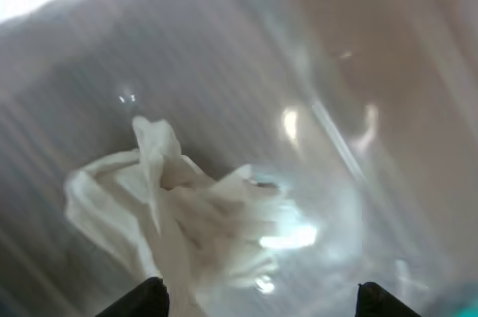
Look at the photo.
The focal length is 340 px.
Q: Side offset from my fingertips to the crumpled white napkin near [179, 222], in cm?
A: left 4.0 cm
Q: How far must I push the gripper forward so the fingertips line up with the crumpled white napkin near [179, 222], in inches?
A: ~2.6 in
